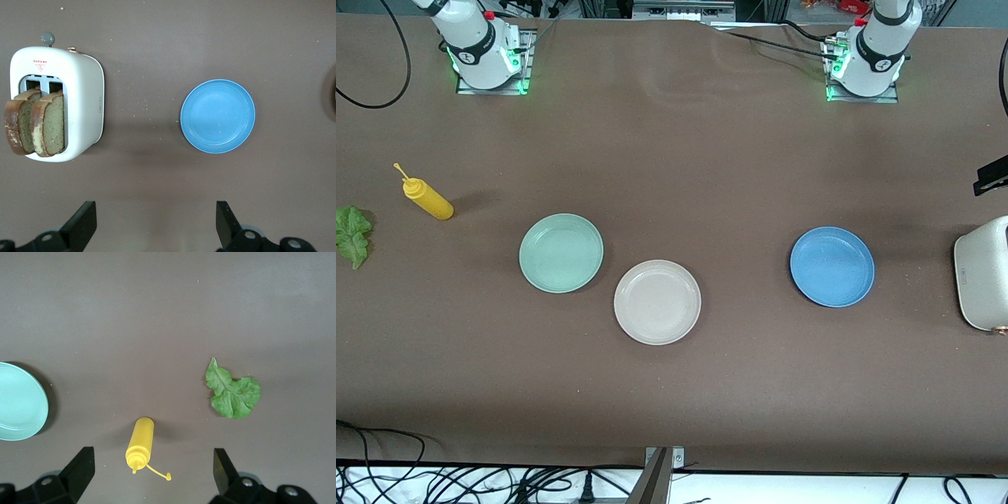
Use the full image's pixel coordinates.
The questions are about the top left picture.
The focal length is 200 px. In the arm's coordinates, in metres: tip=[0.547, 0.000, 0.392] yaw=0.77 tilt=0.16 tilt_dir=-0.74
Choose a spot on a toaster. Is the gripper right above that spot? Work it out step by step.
Toaster: at (79, 105)
Where the gripper would land: (164, 114)
Error right in the picture ≈ -0.159 m
Error up in the picture ≈ 0.050 m
Picture right, in the arm's axes = (cos(yaw), sin(yaw)) = (cos(0.77), sin(0.77)) = (0.718, 0.696)
Picture up, in the arm's axes = (-sin(yaw), cos(yaw)) = (-0.696, 0.718)
Move = error right × picture right + error up × picture up = -0.159 × (0.718, 0.696) + 0.050 × (-0.696, 0.718) = (-0.149, -0.075) m
Goal = tip + move = (0.547, 0.000) + (-0.149, -0.075) = (0.398, -0.075) m
Distance to move = √((-0.149)² + (-0.075)²) = 0.167 m
Lined up (within 0.02 m)? 0.167 ≥ 0.02, so no
